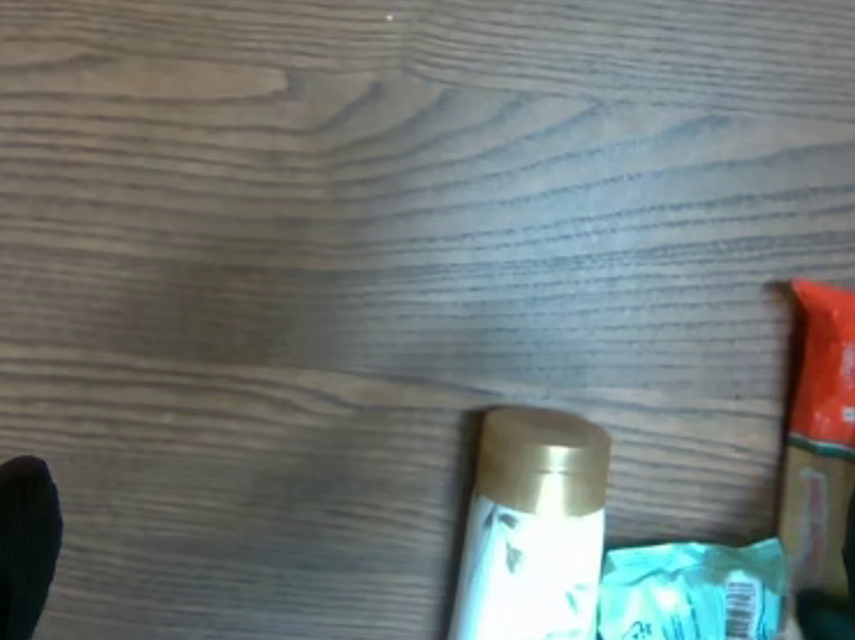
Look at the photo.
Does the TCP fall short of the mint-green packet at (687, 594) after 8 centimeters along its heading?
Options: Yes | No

Yes

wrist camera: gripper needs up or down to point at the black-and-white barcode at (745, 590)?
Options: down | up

down

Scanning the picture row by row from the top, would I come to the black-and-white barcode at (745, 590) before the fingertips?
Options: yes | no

no

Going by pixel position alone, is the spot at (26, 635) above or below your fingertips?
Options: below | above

below

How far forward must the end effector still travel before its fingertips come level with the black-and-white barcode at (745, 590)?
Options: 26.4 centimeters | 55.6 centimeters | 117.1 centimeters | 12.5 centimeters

12.5 centimeters

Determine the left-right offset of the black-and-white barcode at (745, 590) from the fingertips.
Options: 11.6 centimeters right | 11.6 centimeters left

11.6 centimeters right

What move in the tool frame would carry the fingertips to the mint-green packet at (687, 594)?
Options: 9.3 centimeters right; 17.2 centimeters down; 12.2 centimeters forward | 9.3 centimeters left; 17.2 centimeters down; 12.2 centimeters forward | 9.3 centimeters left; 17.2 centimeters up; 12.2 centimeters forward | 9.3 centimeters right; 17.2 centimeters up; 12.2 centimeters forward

9.3 centimeters right; 17.2 centimeters down; 12.2 centimeters forward

